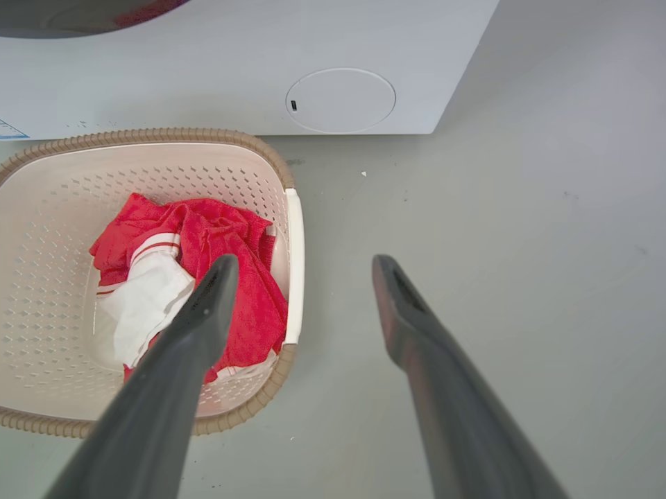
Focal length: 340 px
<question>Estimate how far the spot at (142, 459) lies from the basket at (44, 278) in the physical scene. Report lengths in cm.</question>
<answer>39.8</answer>
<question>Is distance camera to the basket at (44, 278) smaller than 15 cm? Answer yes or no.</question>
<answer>no</answer>
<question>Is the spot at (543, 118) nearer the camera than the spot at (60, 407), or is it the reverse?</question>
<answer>spot at (60, 407)</answer>
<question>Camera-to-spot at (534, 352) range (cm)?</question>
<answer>39.1</answer>
